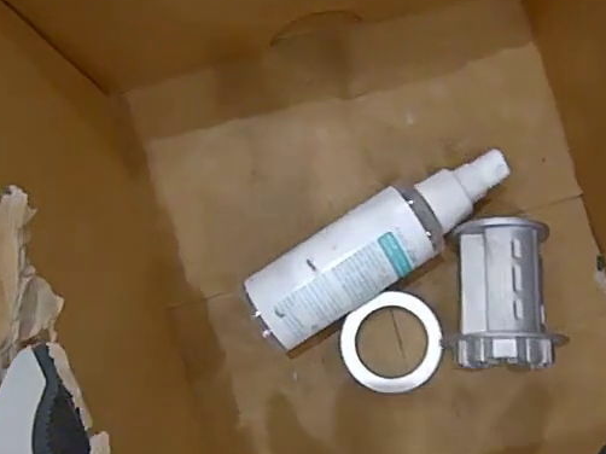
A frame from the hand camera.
Q1. How wide must the gripper open to fit around the white bottle in mm? Roughly is fine.
A1. I'd put it at 39 mm.

Q2. Estimate the actual length of the white bottle. I need it in mm. Roughly is fine.
A2. I'd put the white bottle at 139 mm.

Q3. What's the camera's distance to the white bottle in mm? Roughly is fine.
A3. Depth: 262 mm.

